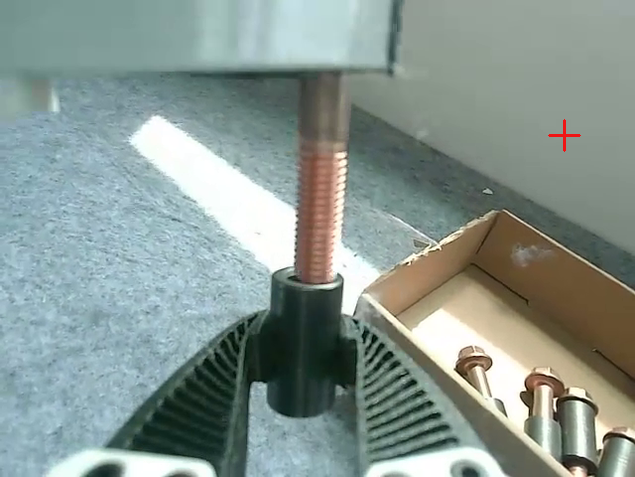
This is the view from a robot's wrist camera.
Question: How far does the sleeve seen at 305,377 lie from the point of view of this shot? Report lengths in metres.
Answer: 0.110

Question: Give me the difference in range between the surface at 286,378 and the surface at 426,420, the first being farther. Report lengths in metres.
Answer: 0.024

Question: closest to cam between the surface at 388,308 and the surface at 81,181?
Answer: surface at 388,308

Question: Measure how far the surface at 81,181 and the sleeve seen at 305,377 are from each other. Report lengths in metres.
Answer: 0.294

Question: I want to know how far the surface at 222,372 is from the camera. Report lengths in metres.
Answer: 0.097

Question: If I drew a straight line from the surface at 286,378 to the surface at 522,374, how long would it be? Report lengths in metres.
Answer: 0.215

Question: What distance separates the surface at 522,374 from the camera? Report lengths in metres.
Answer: 0.276

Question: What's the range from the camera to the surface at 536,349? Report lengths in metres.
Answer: 0.294

